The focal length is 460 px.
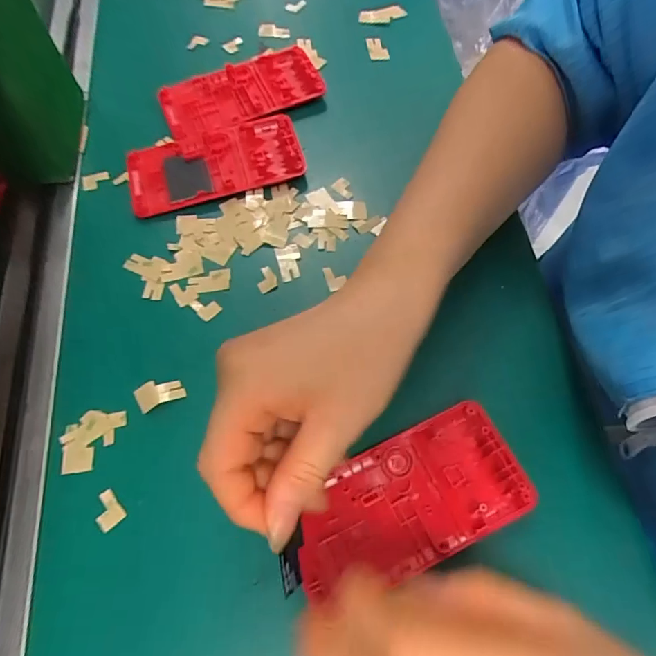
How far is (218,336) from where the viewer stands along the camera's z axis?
284mm

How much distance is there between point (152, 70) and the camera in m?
0.529

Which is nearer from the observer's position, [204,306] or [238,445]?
[238,445]

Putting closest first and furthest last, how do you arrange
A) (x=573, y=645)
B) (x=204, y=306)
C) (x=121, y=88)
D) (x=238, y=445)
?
(x=573, y=645)
(x=238, y=445)
(x=204, y=306)
(x=121, y=88)

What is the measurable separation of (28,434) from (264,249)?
17.5 cm

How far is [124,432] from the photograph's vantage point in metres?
0.257

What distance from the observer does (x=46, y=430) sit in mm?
256

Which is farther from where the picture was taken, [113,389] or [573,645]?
[113,389]

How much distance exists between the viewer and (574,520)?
0.828ft

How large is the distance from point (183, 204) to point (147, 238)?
3.4cm

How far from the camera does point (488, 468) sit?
0.773ft

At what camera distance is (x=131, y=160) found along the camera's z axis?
1.135ft

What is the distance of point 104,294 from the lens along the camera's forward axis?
29.8cm

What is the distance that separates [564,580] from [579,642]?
11.7 cm

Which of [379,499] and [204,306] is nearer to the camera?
[379,499]

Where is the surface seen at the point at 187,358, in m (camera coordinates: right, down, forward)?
(-0.084, 0.019, 0.277)

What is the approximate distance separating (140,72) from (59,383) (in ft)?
1.350

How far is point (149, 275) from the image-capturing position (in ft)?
1.007

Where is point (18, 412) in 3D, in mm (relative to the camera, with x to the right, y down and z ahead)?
(-173, 48, 259)

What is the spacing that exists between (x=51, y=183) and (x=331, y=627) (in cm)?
34.7

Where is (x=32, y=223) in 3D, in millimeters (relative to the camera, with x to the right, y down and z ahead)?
(-209, -73, 335)

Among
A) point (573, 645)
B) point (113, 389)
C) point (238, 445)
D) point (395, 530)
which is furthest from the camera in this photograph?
point (113, 389)

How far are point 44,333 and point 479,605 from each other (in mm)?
272
